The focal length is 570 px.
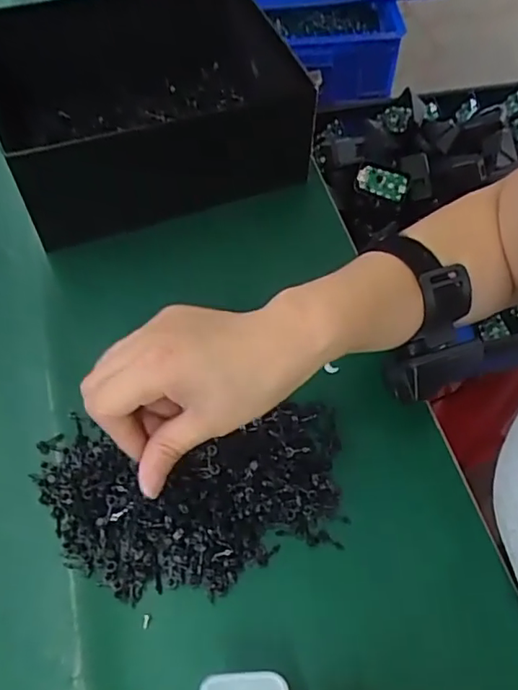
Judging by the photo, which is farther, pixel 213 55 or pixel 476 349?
pixel 213 55

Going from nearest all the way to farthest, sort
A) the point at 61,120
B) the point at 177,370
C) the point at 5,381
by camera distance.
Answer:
the point at 177,370
the point at 5,381
the point at 61,120

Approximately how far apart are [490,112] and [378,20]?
46.6 cm

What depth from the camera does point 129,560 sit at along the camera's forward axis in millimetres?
326

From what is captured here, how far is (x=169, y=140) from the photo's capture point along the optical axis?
434mm

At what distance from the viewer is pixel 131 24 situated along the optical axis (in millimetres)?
518

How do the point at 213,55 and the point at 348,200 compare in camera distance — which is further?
the point at 348,200

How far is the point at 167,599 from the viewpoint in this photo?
31.7 cm

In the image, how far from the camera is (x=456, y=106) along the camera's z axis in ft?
2.820

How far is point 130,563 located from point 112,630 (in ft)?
0.120

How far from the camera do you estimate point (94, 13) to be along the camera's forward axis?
493 mm

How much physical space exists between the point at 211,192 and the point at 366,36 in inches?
29.27

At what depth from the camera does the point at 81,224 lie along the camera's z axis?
17.93 inches

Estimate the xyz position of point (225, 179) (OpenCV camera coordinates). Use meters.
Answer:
(-0.026, -0.130, 0.478)

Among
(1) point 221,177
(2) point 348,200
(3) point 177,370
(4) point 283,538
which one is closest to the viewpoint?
(3) point 177,370

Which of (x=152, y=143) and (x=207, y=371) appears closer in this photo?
(x=207, y=371)

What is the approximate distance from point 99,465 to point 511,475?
239mm

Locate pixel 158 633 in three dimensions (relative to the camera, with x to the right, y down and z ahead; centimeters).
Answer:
(-5.6, 16.0, 30.7)

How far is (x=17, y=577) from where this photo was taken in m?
0.324

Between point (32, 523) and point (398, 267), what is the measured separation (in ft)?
0.863

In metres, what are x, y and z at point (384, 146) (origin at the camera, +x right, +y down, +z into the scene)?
(0.164, -0.256, 0.769)

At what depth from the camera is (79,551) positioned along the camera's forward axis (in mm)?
329

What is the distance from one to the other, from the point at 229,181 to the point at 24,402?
232 millimetres
